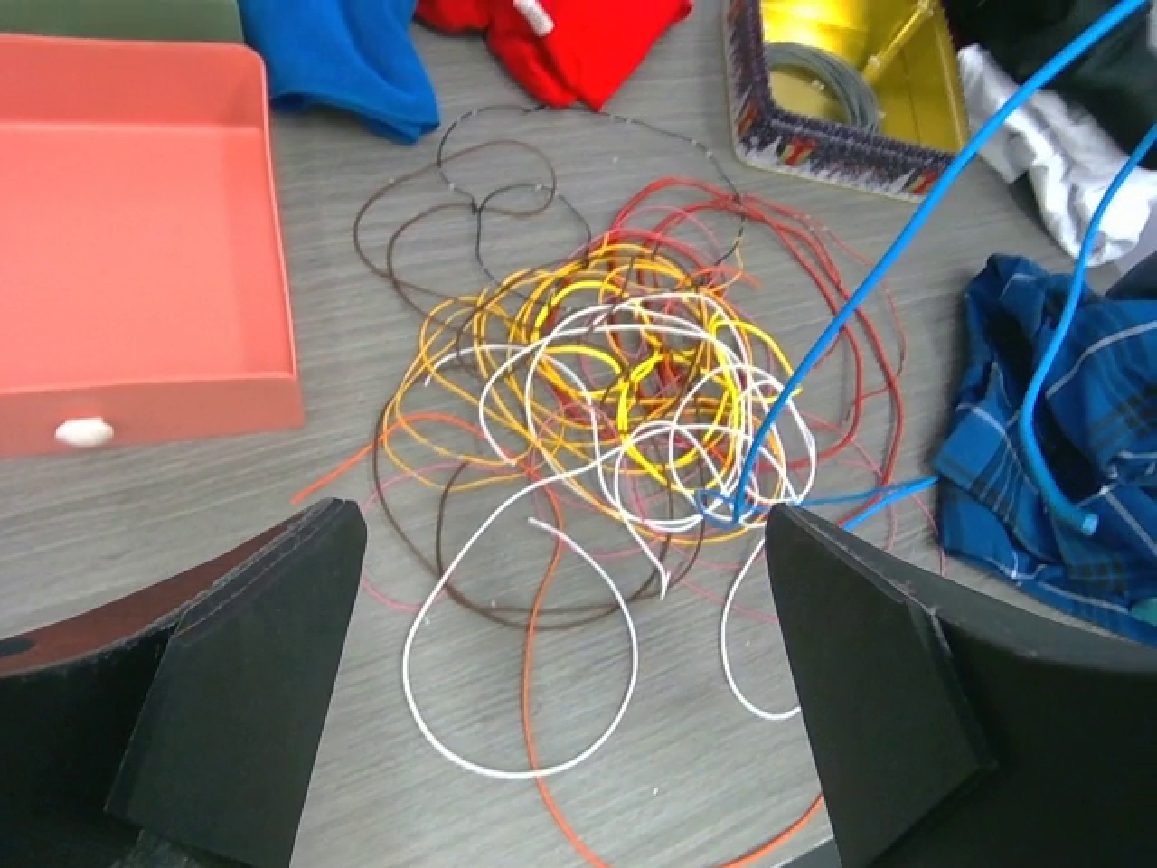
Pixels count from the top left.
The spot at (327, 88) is 3.9 cm above the table.
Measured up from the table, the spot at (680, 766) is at 0.0 cm.
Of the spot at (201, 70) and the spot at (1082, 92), the spot at (1082, 92) is higher.
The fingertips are 23.0 cm off the table.
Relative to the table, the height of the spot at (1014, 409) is 2.5 cm.
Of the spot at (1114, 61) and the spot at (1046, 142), the spot at (1046, 142) is lower.
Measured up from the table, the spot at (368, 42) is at 4.4 cm.
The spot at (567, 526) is 0.0 cm above the table.
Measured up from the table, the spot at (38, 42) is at 5.6 cm.
